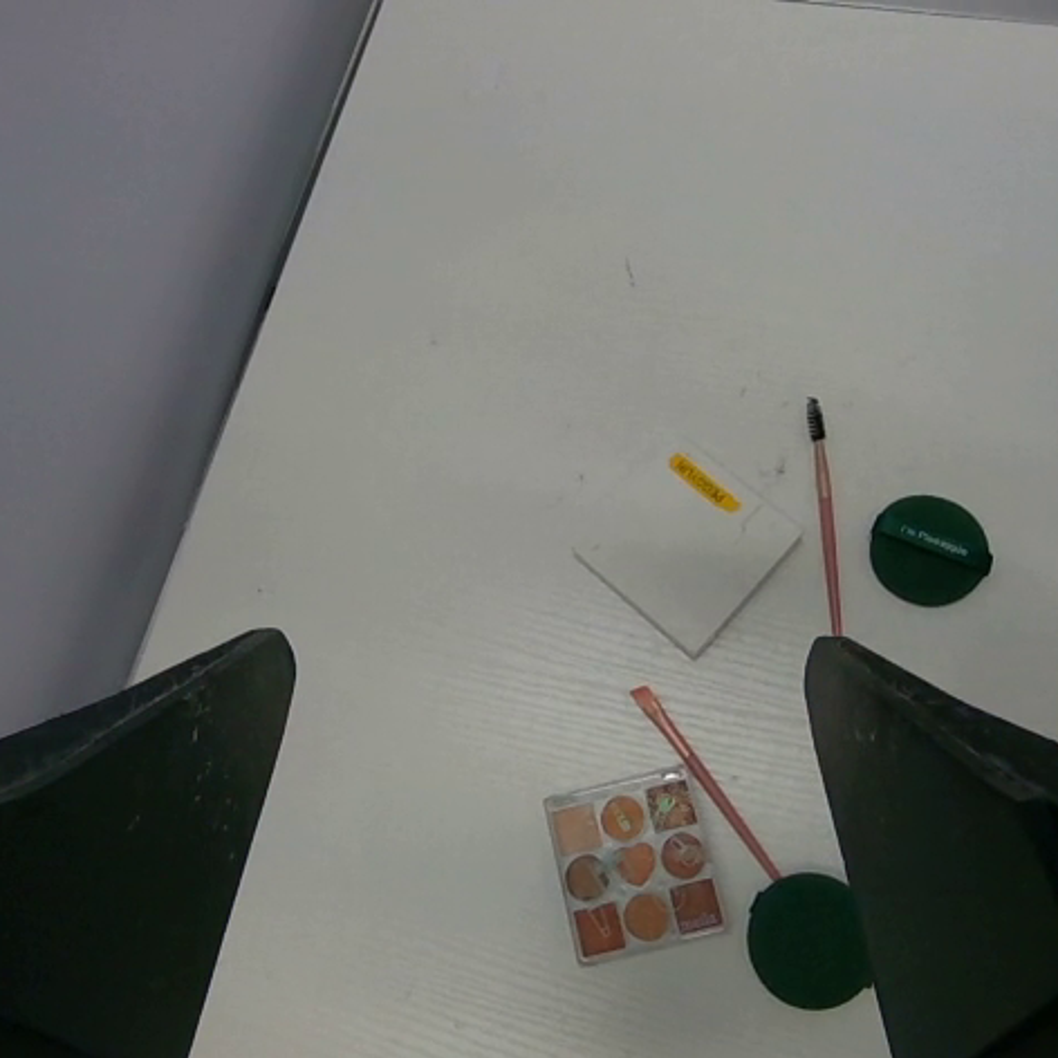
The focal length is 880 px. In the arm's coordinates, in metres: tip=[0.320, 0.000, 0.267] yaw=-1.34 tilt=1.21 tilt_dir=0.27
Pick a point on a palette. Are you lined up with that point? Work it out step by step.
Palette: pixel (630, 850)
Where the gripper would land if lowered straight down: (627, 773)
Offset right in the image ≈ 0.002 m
Offset up in the image ≈ -0.032 m
Image right, in the arm's axes = (cos(yaw), sin(yaw)) = (cos(-1.34), sin(-1.34)) = (0.229, -0.973)
Image up, in the arm's axes = (-sin(yaw), cos(yaw)) = (0.973, 0.229)
Move = offset right × image right + offset up × image up = 0.002 × (0.229, -0.973) + (-0.032) × (0.973, 0.229) = (-0.031, -0.009) m
New position = tip + move = (0.320, 0.000) + (-0.031, -0.009) = (0.289, -0.009) m
Distance to move = √((-0.031)² + (-0.009)²) = 0.032 m
Lined up (within 0.02 m)? 0.032 ≥ 0.02, so no
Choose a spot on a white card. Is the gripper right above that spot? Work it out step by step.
White card: pixel (682, 539)
Where the gripper would land if lowered straight down: (627, 773)
Offset right in the image ≈ 0.027 m
Offset up in the image ≈ 0.103 m
Image right, in the arm's axes = (cos(yaw), sin(yaw)) = (cos(-1.34), sin(-1.34)) = (0.229, -0.973)
Image up, in the arm's axes = (-sin(yaw), cos(yaw)) = (0.973, 0.229)
Move = offset right × image right + offset up × image up = 0.027 × (0.229, -0.973) + 0.103 × (0.973, 0.229) = (0.106, -0.003) m
New position = tip + move = (0.320, 0.000) + (0.106, -0.003) = (0.426, -0.003) m
Distance to move = √(0.106² + (-0.003)²) = 0.106 m
Lined up (within 0.02 m)? 0.106 ≥ 0.02, so no
